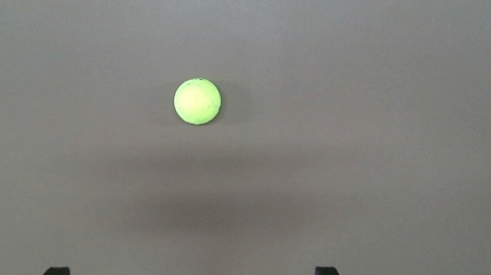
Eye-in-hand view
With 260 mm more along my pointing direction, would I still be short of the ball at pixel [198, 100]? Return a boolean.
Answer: true
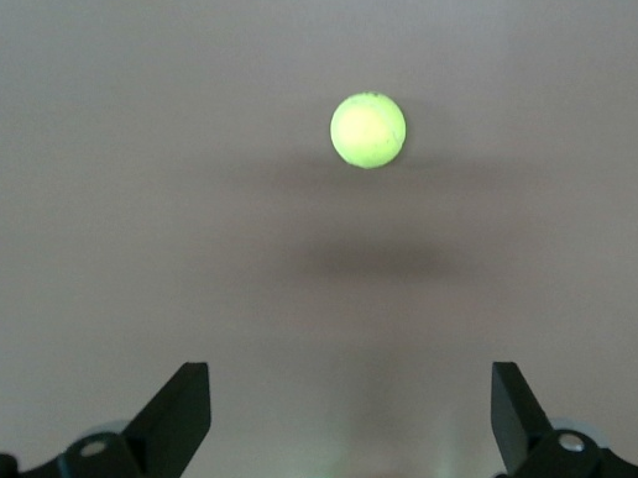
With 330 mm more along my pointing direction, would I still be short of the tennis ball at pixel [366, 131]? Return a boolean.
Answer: false
